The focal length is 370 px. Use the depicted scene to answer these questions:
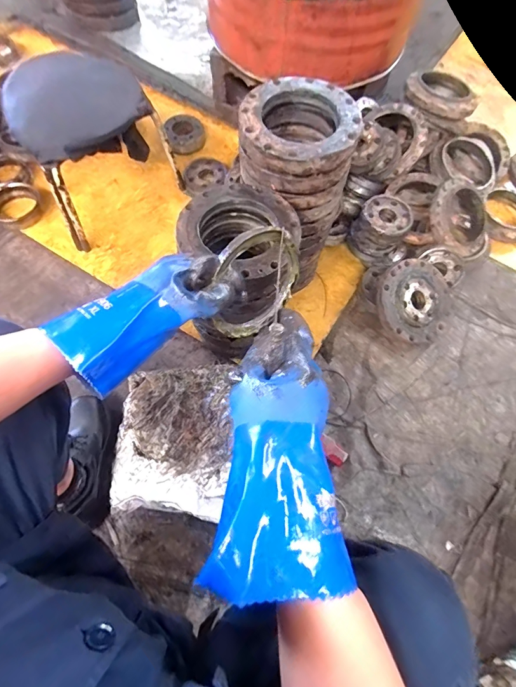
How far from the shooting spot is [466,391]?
873 millimetres

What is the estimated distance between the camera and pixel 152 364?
871 millimetres

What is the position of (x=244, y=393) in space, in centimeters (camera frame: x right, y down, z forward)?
(-1.1, 4.1, 30.2)

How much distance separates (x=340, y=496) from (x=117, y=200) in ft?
3.139

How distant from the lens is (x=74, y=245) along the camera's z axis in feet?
3.225

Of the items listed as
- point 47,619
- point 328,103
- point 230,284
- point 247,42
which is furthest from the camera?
point 247,42

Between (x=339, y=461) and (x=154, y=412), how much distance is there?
40.1 cm

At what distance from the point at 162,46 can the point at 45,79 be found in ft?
2.325

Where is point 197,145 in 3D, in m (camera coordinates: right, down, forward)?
(-0.184, -0.600, 1.112)

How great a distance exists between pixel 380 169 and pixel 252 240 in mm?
681

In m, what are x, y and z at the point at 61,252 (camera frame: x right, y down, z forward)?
(-0.521, -0.242, 0.973)

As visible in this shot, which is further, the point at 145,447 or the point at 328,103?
the point at 145,447

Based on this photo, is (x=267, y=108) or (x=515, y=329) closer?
(x=267, y=108)

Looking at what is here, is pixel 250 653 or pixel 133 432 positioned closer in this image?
pixel 250 653

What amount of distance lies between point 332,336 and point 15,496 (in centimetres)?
69.7

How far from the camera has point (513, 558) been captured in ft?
2.379

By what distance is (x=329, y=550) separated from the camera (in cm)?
26.4

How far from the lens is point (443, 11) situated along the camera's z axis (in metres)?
1.450

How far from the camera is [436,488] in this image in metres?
0.773

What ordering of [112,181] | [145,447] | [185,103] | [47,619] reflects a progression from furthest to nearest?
[185,103]
[112,181]
[145,447]
[47,619]

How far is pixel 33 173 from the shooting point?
106.1cm

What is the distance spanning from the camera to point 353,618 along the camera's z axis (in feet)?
0.811

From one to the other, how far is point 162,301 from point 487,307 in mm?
913
